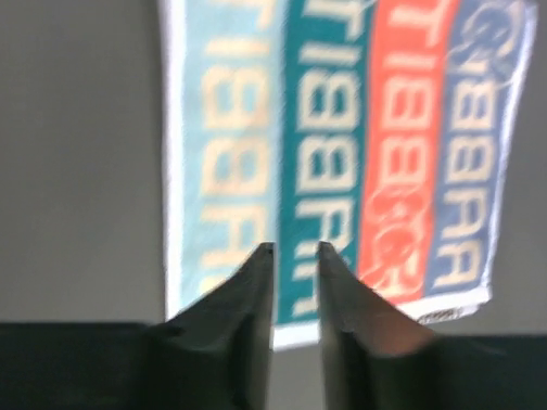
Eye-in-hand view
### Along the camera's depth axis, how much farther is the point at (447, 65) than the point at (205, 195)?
Roughly 4.5 centimetres

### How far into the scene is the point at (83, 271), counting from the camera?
Roughly 24.2 centimetres

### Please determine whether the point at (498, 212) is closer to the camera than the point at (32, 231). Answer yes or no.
No

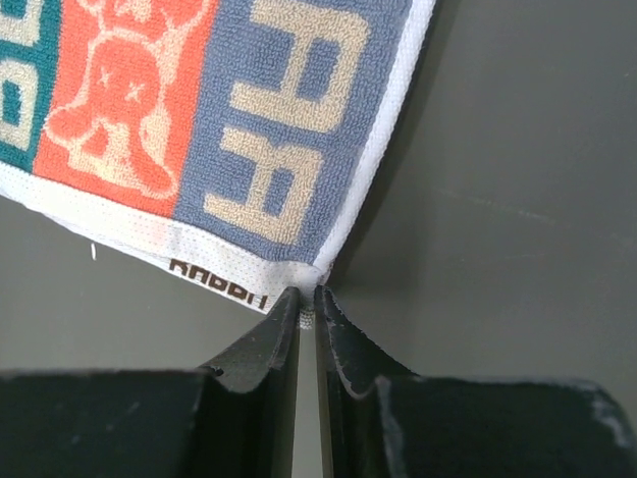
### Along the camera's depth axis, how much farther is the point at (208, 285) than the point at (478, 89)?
Roughly 3.5 centimetres

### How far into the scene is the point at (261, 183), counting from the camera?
Roughly 13.7 centimetres

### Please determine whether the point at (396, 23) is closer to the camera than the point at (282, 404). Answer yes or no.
No

